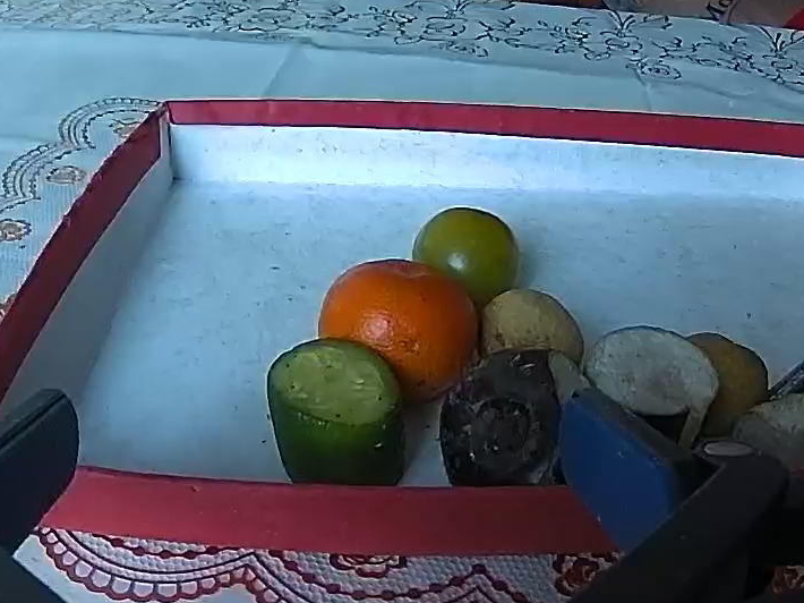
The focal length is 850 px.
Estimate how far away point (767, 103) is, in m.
0.44
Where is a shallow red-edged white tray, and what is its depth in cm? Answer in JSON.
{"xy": [194, 257], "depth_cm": 29.9}
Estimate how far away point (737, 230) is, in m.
0.31
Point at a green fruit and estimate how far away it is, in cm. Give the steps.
Location: (332, 391)
Edges: (270, 412), (401, 412)
Size in the image = 401 - 270 = 131 px
Real size: about 3.1 cm
Distance = focal length * real size / size in the image = 850 * 3.1 / 131 = 20.1 cm
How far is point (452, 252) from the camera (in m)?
0.25
